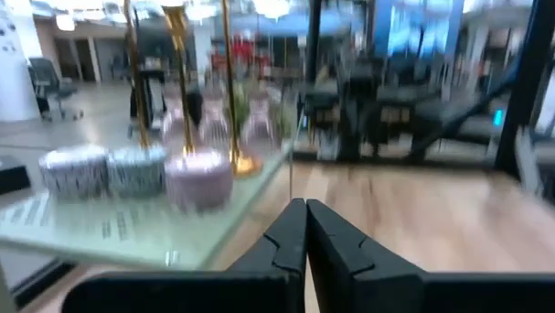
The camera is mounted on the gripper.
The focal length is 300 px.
Query: Tell me how far into the scene pixel (345, 276) sits, measured from the camera. I need it in m. Round it.
Result: 0.06m
Query: How much further from the camera does pixel (553, 8) appear to be than pixel (342, 292)? I need it in m. Round it.
Result: 0.50m
Query: Which sits in front relative to the camera, pixel (301, 248) or pixel (527, 178)?
Result: Pixel (301, 248)
Query: Tell me how far into the scene pixel (381, 172) sits, measured from the camera. I need it in m. Round it.
Result: 0.62m
Query: How far off is pixel (282, 258) from whoever took this picture? I need it in m. Round it.
Result: 0.06m
Query: What distance is there between pixel (527, 178) and pixel (345, 276)? I need it in m. Round it.
Result: 0.69m
